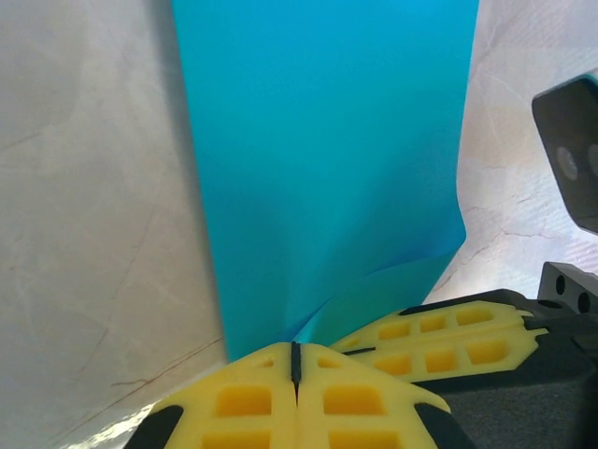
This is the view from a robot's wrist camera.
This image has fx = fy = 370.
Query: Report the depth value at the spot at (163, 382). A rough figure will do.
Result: 8 centimetres
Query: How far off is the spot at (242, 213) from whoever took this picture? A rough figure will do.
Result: 8 centimetres
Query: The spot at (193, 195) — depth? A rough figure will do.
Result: 7 centimetres
